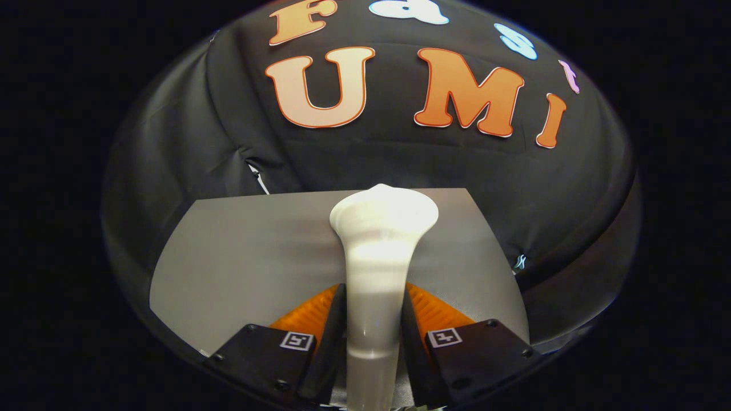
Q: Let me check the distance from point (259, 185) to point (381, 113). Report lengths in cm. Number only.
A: 66.7
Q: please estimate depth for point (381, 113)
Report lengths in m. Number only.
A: 0.492
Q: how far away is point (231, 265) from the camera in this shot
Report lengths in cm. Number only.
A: 17.2
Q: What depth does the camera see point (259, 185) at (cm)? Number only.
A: 78.5
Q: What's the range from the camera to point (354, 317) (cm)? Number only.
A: 11.2
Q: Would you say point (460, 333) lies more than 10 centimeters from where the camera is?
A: no
